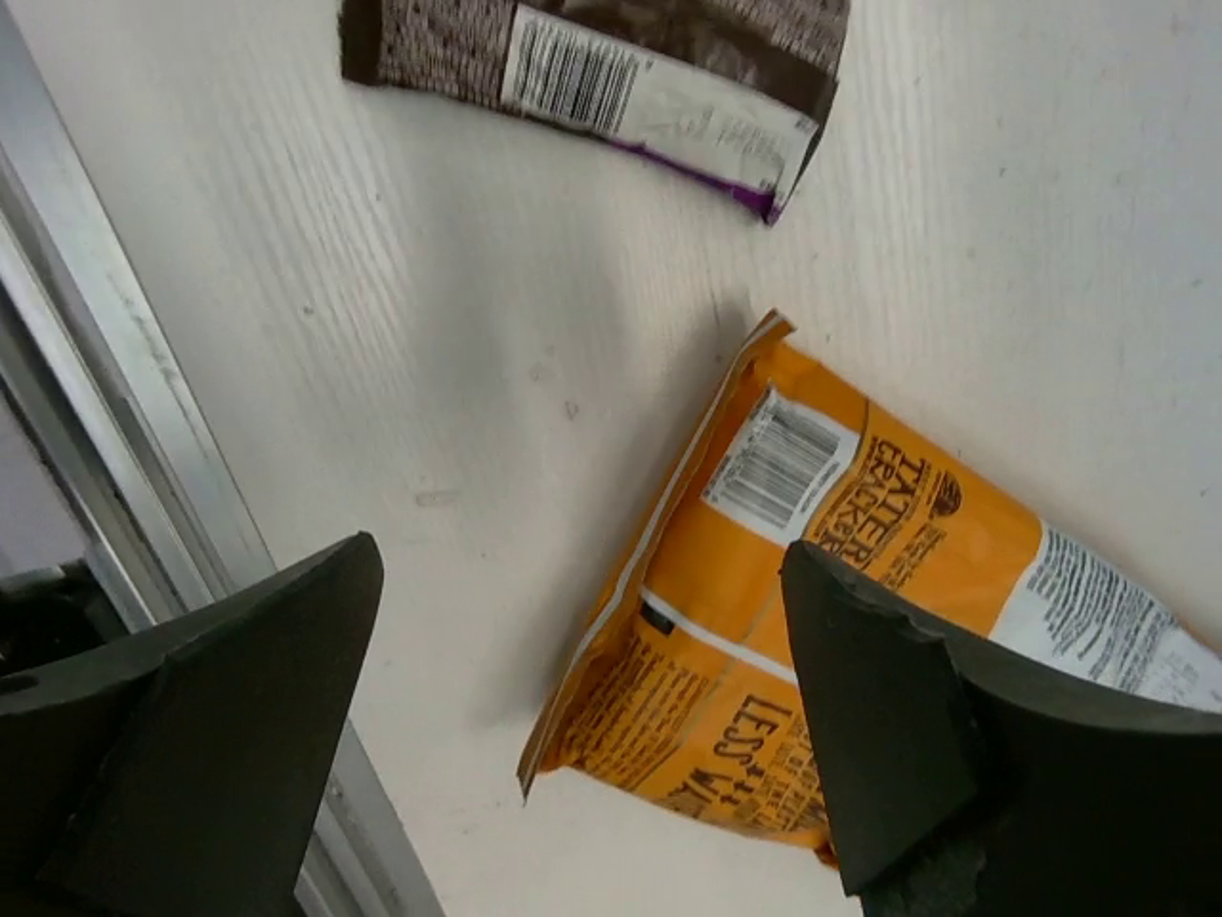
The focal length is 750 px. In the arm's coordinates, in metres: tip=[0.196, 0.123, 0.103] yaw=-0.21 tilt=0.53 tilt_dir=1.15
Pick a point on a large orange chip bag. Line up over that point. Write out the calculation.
Large orange chip bag: at (676, 705)
Going straight down, the gripper lands at: (557, 419)
Offset right in the image ≈ 0.032 m
Offset up in the image ≈ -0.079 m
Image right, in the arm's axes = (cos(yaw), sin(yaw)) = (cos(-0.21), sin(-0.21)) = (0.978, -0.208)
Image up, in the arm's axes = (-sin(yaw), cos(yaw)) = (0.208, 0.978)
Move = offset right × image right + offset up × image up = 0.032 × (0.978, -0.208) + (-0.079) × (0.208, 0.978) = (0.015, -0.084) m
Target = tip + move = (0.196, 0.123) + (0.015, -0.084) = (0.211, 0.039) m
Length of the move = √(0.015² + (-0.084)²) = 0.085 m
Lined up before the move (within 0.02 m)? 0.085 ≥ 0.02, so no
